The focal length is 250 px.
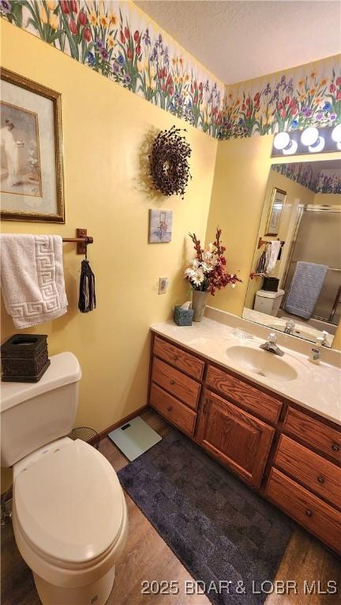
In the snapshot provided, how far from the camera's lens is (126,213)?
138 centimetres

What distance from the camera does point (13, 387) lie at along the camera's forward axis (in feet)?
3.25

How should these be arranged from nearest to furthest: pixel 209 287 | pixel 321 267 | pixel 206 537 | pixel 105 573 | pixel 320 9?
pixel 105 573 → pixel 320 9 → pixel 206 537 → pixel 321 267 → pixel 209 287

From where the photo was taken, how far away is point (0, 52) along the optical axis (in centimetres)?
84

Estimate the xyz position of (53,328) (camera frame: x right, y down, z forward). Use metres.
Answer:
(-0.59, 0.13, 1.24)

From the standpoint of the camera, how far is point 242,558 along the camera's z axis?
1.17 meters

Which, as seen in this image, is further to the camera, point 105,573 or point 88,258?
point 88,258

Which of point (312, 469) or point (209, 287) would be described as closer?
point (312, 469)

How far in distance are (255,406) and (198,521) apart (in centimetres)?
67

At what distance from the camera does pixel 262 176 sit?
1605 millimetres

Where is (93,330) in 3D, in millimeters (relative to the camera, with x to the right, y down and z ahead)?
(-440, 160, 1417)

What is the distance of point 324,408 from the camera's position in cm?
109

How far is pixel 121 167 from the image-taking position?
1.29 meters

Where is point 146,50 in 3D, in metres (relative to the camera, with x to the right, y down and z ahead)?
(-0.12, -1.24, 1.22)

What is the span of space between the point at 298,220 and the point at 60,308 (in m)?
1.43

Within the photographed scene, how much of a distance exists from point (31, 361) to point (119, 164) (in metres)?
1.03

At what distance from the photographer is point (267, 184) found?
5.24 ft

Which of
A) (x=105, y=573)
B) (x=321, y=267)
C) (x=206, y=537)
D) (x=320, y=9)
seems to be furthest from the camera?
(x=321, y=267)

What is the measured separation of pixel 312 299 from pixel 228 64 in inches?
57.5

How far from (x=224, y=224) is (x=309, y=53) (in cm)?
95

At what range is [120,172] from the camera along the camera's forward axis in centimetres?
129

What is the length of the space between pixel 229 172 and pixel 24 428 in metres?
1.90

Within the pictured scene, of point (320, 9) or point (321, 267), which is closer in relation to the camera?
point (320, 9)
